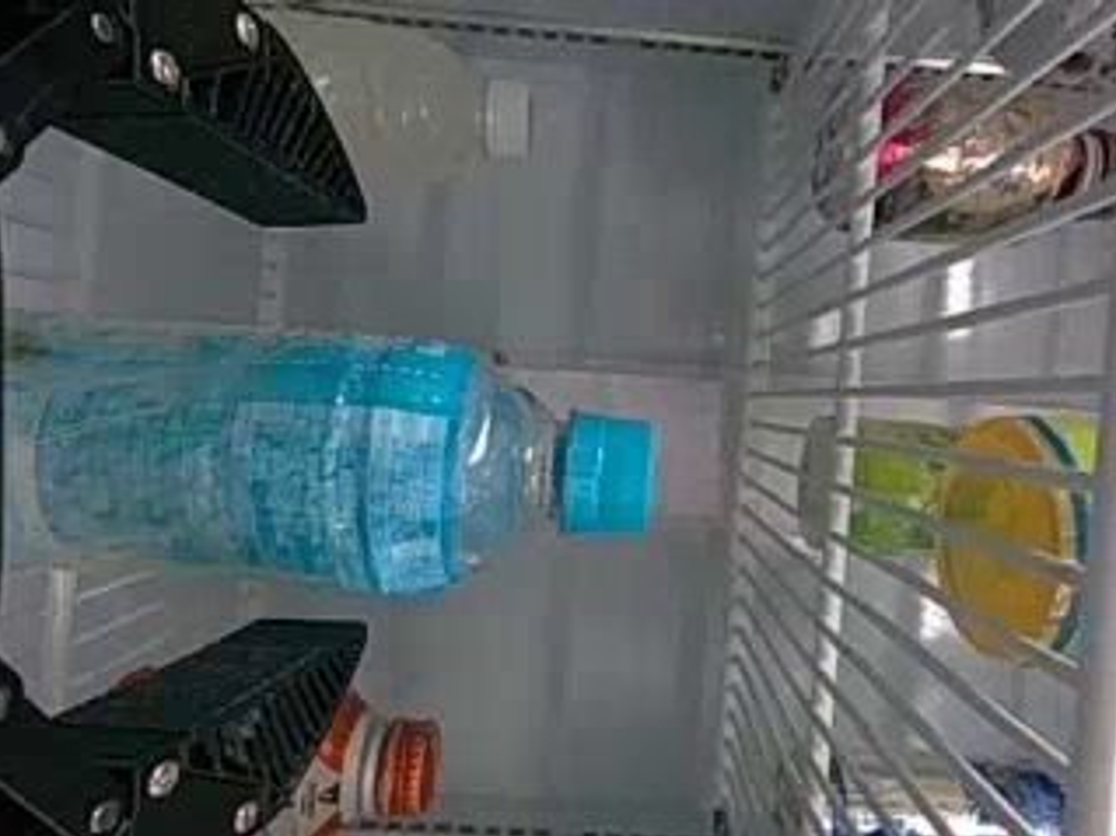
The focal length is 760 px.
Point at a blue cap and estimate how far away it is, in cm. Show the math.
Pixel: (606, 477)
Edge pixels: (608, 418), (608, 529)
Size in the image = 529 − 418 = 111 px
Real size ≈ 2.8 cm
Depth = focal length × real size ÷ size in the image = 760 × 2.8 ÷ 111 = 19.2 cm
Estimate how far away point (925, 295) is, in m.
0.482
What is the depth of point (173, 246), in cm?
38.2
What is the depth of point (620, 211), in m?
0.464
